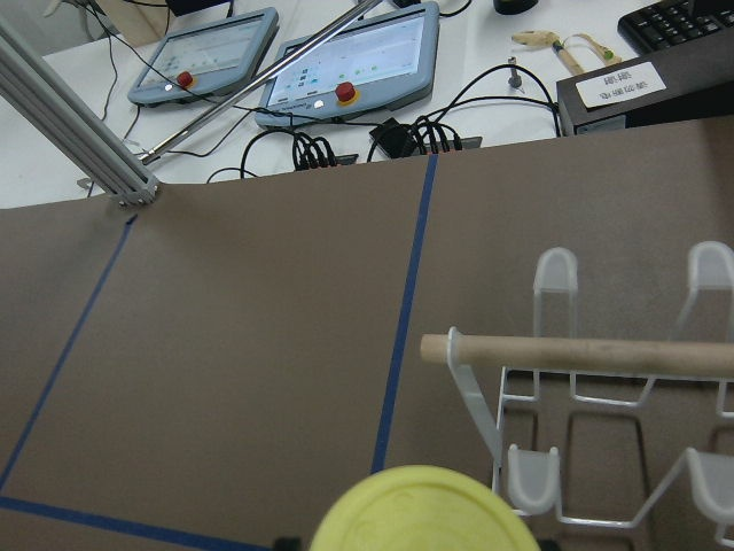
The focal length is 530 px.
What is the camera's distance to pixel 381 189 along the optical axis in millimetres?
565

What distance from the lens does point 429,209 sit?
52.7cm

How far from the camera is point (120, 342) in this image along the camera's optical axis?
577 millimetres

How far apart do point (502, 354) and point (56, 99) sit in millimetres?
560

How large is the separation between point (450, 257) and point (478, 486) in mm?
349

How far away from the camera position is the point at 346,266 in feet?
1.72

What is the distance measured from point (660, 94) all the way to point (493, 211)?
0.23 m

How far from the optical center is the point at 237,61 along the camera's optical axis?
3.270 feet

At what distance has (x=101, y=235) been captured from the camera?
0.70 meters

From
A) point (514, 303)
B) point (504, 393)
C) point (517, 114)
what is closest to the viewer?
point (504, 393)

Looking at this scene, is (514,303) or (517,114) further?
(517,114)

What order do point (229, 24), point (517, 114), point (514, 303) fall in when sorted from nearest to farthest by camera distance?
point (514, 303), point (517, 114), point (229, 24)

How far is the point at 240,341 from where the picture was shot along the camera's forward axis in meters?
0.52

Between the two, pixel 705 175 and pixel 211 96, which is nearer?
pixel 705 175

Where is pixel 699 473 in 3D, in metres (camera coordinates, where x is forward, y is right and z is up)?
(0.196, 0.122, -0.074)

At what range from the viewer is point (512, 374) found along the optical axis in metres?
0.41

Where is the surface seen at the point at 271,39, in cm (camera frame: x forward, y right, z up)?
(104.9, -19.2, 46.3)

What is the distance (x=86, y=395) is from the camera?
552 mm

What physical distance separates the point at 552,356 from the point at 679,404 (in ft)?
0.62

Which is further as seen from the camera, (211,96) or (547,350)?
(211,96)

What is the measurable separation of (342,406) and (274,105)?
1.939ft

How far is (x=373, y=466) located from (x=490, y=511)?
27.3 cm

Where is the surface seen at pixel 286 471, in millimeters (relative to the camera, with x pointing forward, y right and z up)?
(428, -66, -159)
